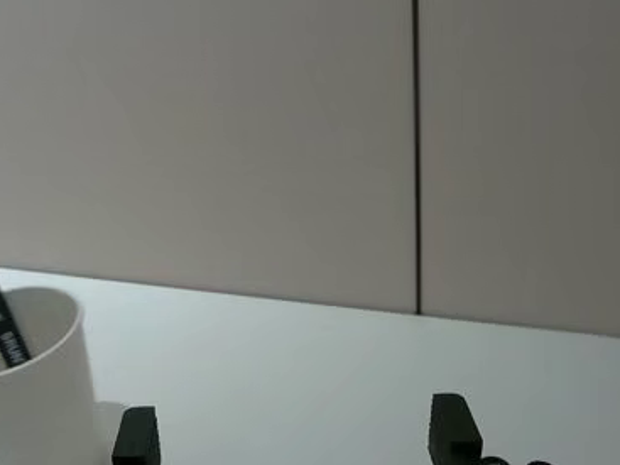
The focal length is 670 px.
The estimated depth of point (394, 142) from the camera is 18.6 inches.
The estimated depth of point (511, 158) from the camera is 17.8 inches.
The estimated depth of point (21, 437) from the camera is 14.3 inches.
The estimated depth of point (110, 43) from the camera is 19.6 inches.
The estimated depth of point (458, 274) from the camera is 20.2 inches.
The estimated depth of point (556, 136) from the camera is 17.2 inches.
